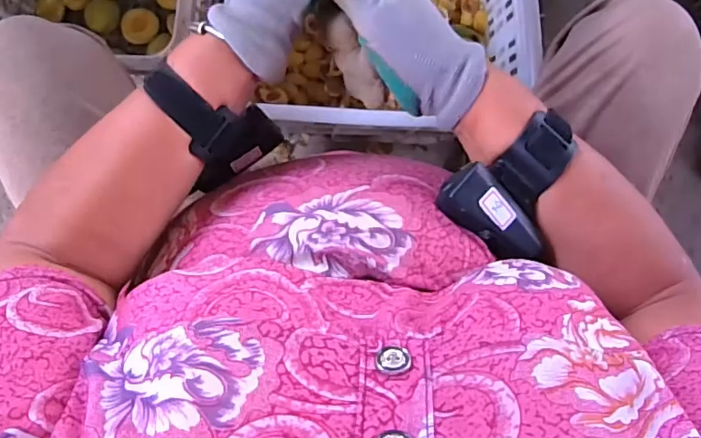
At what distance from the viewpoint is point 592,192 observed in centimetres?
32.5

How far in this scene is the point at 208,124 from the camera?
0.332m

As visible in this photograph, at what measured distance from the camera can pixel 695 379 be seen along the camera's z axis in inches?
9.25

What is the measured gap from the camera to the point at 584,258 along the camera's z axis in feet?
1.085

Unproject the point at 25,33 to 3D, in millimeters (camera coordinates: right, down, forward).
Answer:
(-300, -165, 431)

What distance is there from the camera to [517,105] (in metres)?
0.330

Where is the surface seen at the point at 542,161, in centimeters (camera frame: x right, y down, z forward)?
(11.8, -3.1, 32.8)

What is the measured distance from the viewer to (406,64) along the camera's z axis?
32.2 centimetres

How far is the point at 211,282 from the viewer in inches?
9.94

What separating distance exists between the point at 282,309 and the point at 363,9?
18.5cm

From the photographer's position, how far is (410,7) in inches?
12.58

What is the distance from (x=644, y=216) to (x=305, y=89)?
50.4 centimetres

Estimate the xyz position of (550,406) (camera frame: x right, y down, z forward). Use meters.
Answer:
(0.080, 0.077, 0.204)

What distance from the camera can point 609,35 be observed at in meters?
0.423
